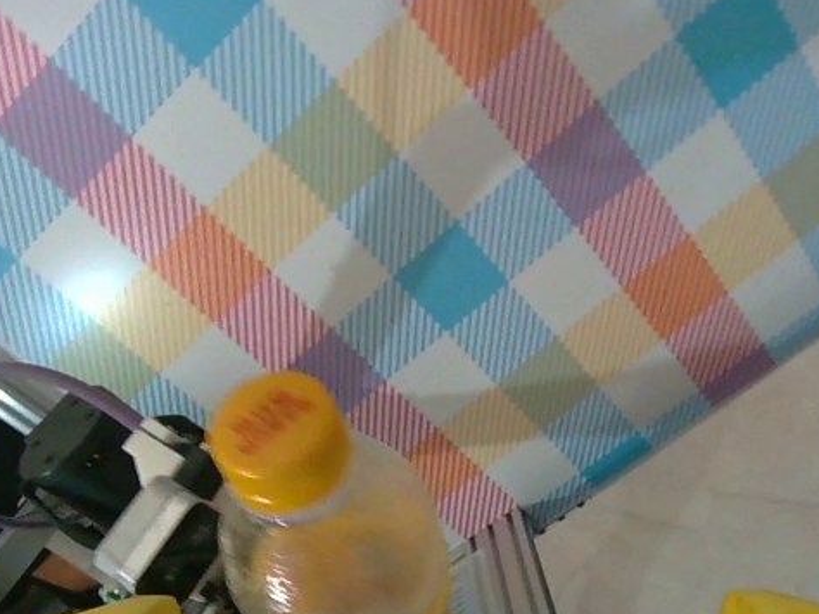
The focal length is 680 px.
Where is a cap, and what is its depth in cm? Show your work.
Location: (279, 438)
Opposite edges: (246, 383), (316, 500)
Size in pixels = √((316 - 246)² + (500 - 383)²) = 136 px
True size ≈ 3.1 cm
Distance = focal length · true size / size in pixels = 680 · 3.1 / 136 = 15.5 cm
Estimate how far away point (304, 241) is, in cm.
68.2
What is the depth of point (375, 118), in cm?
63.3
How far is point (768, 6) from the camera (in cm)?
61.4
